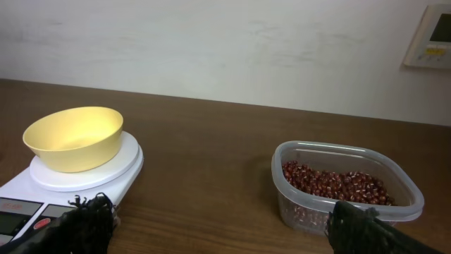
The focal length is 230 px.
Question: Distance of the white scale seen at (x=36, y=194) from the gripper fingertips? [inches]
Answer: Looks like 12.1 in.

Question: What's the sideways correction so the jaws line up with the pale yellow bowl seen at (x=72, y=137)? [inches]
Answer: It's 9.5 in left.

Question: How far back from the lens is the pale yellow bowl? [inches]
Answer: The pale yellow bowl sits about 14.2 in away.

